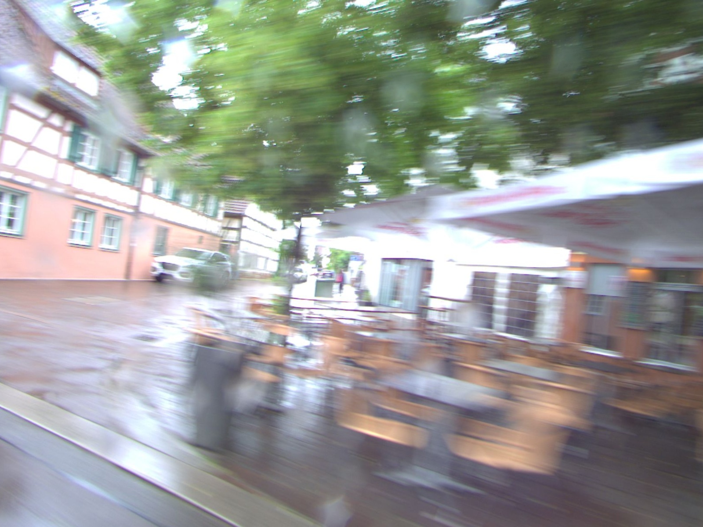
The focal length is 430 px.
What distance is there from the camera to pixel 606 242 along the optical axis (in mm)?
6311

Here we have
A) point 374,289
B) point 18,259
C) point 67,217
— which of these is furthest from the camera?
point 374,289

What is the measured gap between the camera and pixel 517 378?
11.9m

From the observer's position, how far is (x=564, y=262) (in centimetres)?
1115

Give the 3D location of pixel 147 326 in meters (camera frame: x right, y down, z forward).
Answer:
(-4.17, 1.25, 8.80)

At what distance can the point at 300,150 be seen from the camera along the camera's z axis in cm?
399

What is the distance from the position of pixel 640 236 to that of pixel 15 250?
15034mm

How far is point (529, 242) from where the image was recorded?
5.61 meters

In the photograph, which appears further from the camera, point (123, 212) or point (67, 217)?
point (123, 212)

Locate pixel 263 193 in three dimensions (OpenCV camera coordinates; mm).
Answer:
(-1163, -896, 5767)

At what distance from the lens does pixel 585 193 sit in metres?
3.30

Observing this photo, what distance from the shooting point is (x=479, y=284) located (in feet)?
48.8

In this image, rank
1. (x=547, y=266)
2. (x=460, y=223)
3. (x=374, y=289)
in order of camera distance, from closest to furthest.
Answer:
(x=460, y=223) < (x=547, y=266) < (x=374, y=289)

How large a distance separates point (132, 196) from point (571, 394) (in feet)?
54.1

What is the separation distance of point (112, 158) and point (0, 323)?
34.1 feet

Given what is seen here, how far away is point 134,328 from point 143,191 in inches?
438

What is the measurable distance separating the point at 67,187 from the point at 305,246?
10582 millimetres

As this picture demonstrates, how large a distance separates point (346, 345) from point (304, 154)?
125 inches

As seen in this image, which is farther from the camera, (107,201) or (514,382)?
(107,201)

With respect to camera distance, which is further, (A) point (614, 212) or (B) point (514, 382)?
(B) point (514, 382)

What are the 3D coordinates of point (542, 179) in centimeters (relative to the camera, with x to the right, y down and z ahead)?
(196, -83, 448)

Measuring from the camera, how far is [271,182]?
585cm

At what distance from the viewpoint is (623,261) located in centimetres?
651
